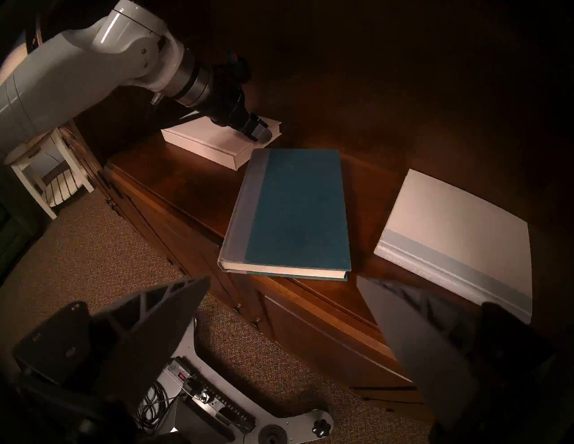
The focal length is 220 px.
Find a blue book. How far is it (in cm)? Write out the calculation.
Location: (288, 225)
Endpoints: (234, 209), (345, 215)
Apparent span = sqrt((345 - 234)**2 + (215 - 209)**2) = 111 px
True span ~ 15.8 cm
Distance from the camera = focal length * true span / apparent span = 220 * 15.8 / 111 = 31.3 cm
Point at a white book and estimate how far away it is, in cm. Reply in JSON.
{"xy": [224, 145], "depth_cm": 41.6}
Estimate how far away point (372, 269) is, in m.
0.28
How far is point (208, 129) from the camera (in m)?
0.46
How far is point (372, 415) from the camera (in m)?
0.70
